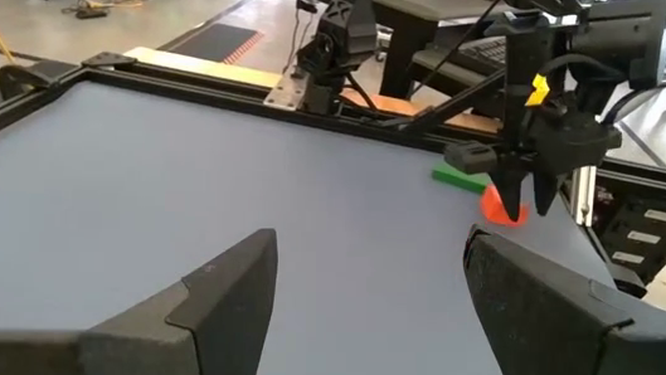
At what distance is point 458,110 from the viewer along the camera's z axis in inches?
22.78

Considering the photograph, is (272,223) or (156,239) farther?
(272,223)

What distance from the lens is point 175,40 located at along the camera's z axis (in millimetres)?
3276

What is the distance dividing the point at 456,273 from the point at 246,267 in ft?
1.20

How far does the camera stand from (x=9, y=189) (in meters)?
0.41

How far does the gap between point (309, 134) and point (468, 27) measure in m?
0.47

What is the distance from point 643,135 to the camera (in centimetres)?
284.3

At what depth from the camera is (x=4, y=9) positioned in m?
3.37

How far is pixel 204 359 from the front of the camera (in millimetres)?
64

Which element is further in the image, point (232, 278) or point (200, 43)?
point (200, 43)

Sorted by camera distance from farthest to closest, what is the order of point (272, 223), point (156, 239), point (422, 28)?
point (422, 28) → point (272, 223) → point (156, 239)

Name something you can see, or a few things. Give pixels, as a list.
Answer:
- green block (456, 176)

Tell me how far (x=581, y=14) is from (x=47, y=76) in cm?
65.8

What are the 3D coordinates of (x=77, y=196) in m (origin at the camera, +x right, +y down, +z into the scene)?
(-0.264, 0.010, 0.416)

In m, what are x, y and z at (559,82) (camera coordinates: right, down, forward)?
(0.213, -0.099, 0.381)

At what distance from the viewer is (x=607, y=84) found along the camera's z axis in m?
0.36

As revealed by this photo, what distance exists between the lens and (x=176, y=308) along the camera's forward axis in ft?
0.21

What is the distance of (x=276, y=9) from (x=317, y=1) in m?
3.97
